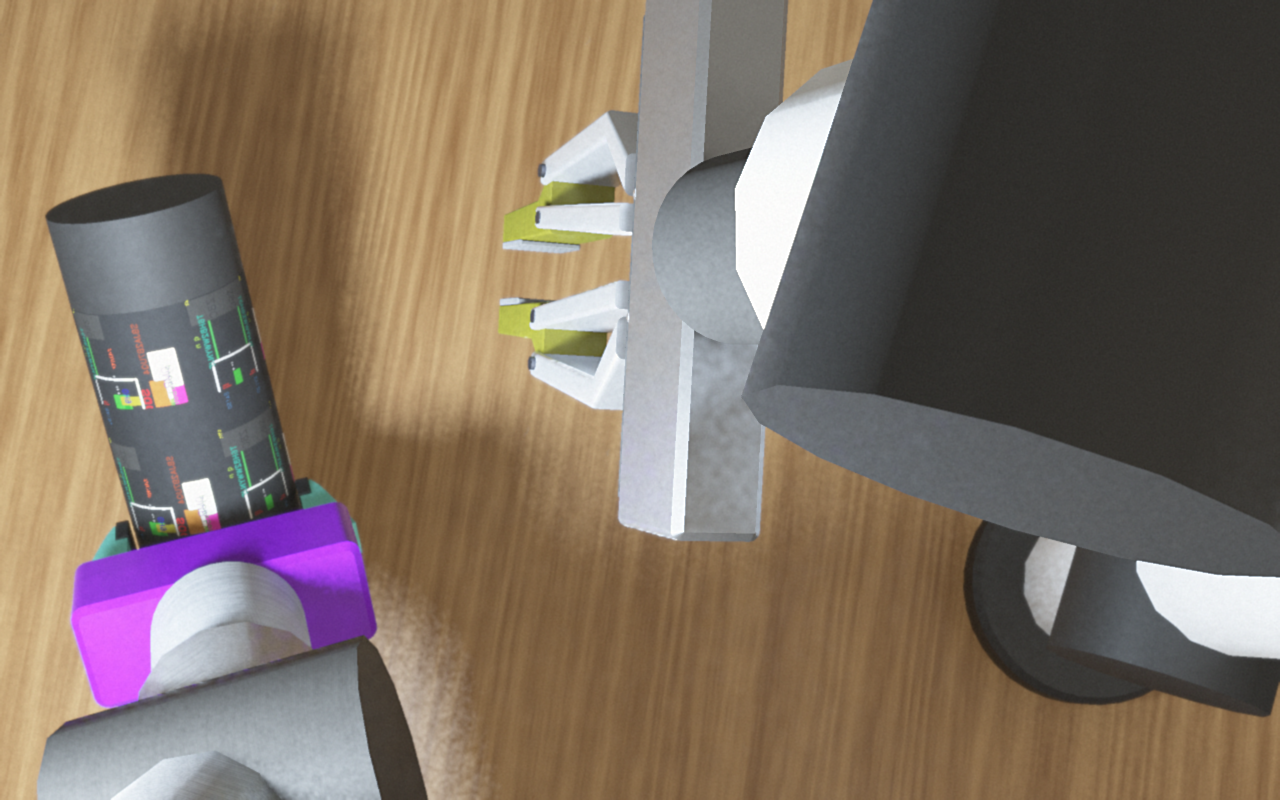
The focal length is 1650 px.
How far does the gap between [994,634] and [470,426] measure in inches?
11.96

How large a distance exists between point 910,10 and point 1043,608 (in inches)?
24.10

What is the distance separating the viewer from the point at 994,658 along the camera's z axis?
0.874 metres

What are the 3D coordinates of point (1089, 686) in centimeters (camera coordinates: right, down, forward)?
(23.3, 14.8, 85.2)

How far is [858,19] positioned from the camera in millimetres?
949

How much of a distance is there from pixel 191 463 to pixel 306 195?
257 mm

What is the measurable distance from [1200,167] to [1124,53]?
0.065ft

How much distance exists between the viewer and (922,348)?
0.239 meters

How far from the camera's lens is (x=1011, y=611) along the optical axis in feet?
2.818

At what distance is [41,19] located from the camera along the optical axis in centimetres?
95.3

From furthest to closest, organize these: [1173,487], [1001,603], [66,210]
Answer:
[1001,603], [66,210], [1173,487]

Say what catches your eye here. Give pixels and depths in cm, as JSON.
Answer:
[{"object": "bottle", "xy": [174, 355], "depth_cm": 70.5}]

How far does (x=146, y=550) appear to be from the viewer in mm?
681

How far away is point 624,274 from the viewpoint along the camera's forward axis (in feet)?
3.037

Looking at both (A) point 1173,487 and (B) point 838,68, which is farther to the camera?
(B) point 838,68

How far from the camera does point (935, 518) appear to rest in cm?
90.2

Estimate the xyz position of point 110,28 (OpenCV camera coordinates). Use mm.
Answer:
(-306, -215, 952)

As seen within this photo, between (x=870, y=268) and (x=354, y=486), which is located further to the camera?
(x=354, y=486)
